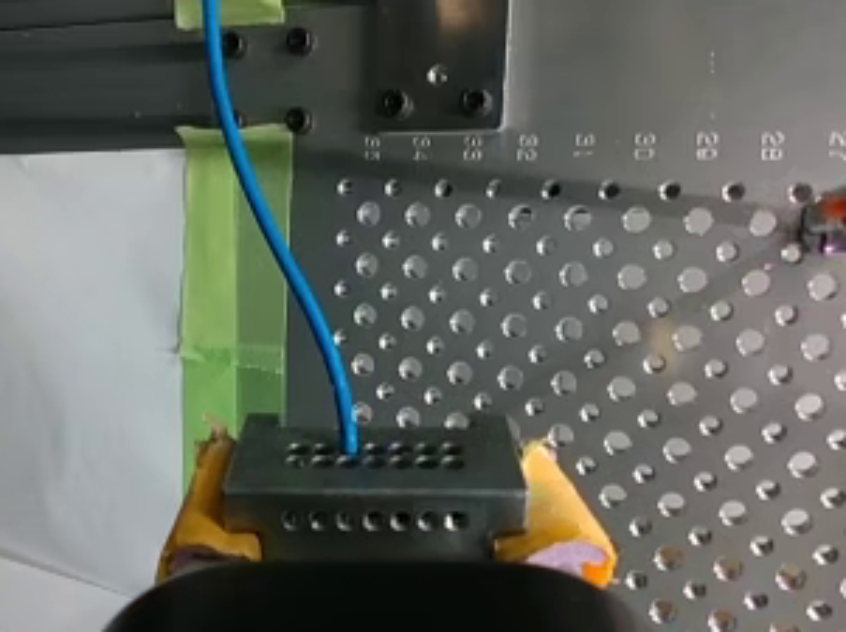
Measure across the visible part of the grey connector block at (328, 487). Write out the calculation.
Real span ≈ 4.0 cm
Edge pixels: (223, 487), (524, 487)
Span in the image = 524 − 223 = 301 px
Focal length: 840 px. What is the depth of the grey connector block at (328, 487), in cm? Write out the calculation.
Distance from the camera = focal length × real span ÷ span in the image = 840 × 4.0 ÷ 301 = 11.2 cm
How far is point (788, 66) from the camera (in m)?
0.27
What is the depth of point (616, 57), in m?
0.29
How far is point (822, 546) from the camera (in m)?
0.29
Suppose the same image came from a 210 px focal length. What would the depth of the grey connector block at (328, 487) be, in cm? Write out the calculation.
Distance from the camera = focal length × real span ÷ span in the image = 210 × 4.0 ÷ 301 = 2.8 cm
